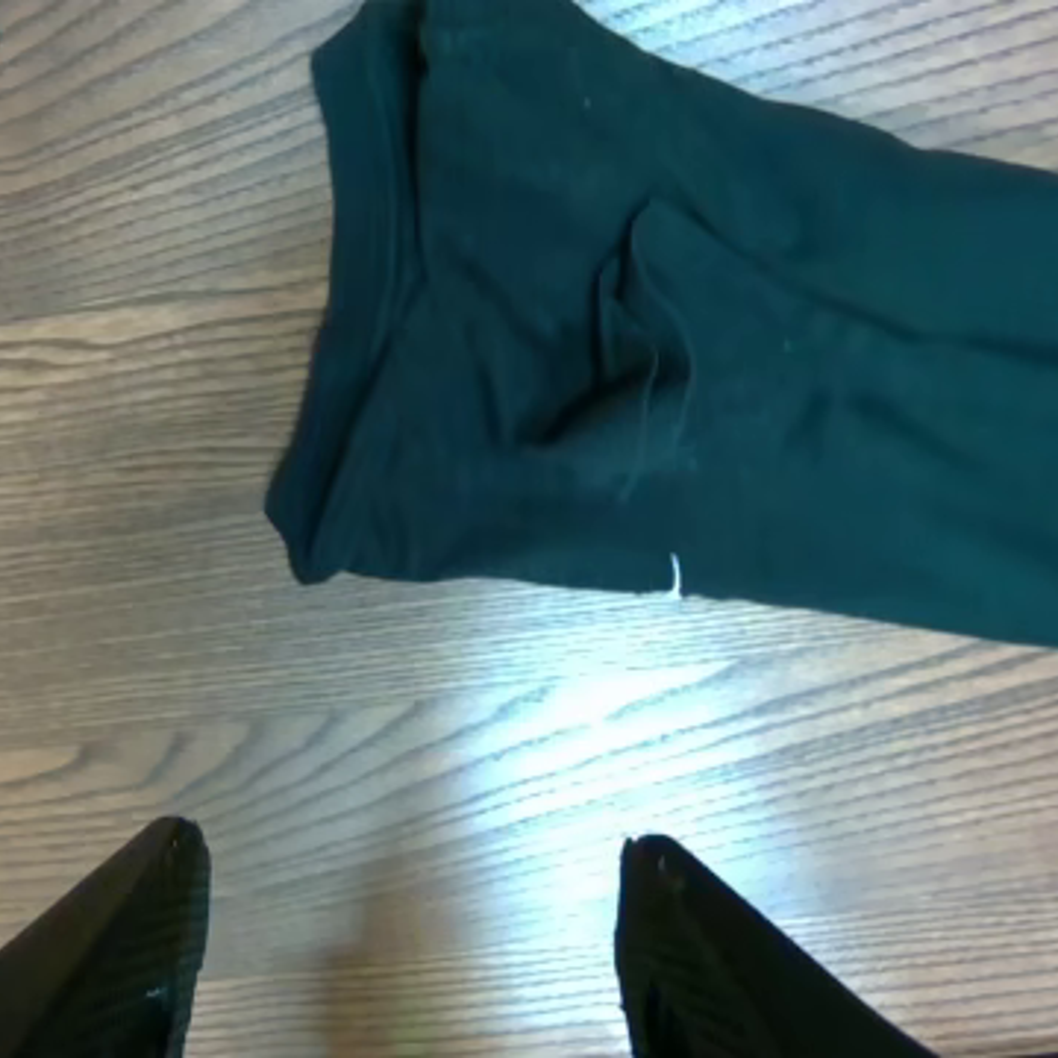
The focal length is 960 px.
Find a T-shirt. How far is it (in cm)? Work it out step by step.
Location: (750, 354)
Edges: (809, 606), (857, 124)
Apparent size = √((857 - 809)² + (606 - 124)²) = 484 px
Physical size ≈ 16.0 cm
Depth = focal length × physical size / apparent size = 960 × 16.0 / 484 = 31.7 cm
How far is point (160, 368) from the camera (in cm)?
32.6
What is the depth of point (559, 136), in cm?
29.7
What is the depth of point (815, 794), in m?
0.369
